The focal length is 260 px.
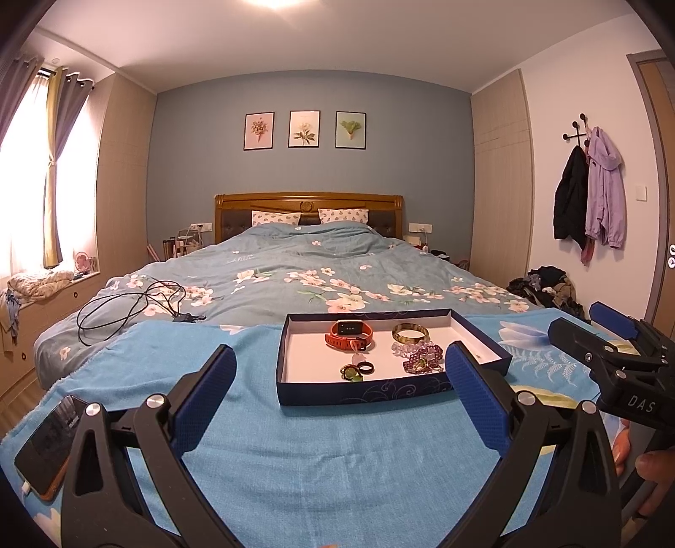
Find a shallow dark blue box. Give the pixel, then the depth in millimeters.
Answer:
(362,394), 252 millimeters

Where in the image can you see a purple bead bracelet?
(422, 358)

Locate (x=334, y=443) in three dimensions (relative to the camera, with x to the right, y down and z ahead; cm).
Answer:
(-0.5, 15.6, 19.8)

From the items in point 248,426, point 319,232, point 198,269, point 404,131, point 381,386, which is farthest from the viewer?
point 404,131

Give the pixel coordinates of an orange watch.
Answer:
(349, 334)

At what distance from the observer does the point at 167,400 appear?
6.3 cm

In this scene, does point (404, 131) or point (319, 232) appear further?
point (404, 131)

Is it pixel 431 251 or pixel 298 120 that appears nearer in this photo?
pixel 298 120

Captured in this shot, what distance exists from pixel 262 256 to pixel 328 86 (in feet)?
6.628

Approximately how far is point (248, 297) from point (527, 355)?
0.659 meters

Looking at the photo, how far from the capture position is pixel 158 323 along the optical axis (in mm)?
390

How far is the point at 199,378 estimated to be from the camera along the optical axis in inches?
3.15

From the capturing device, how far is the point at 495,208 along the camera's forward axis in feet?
7.013

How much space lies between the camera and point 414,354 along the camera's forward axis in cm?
33.8

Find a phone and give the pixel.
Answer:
(44, 447)

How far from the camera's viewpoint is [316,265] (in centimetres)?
109.3

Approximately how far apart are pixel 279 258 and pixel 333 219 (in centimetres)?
113.7

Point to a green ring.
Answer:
(349, 372)

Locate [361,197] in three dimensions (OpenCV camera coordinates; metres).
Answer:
(0.191, -0.686, 2.333)

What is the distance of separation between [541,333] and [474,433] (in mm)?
322

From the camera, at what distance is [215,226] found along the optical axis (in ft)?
7.457

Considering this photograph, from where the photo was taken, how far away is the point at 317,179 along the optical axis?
7.670 ft

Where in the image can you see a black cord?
(130, 307)
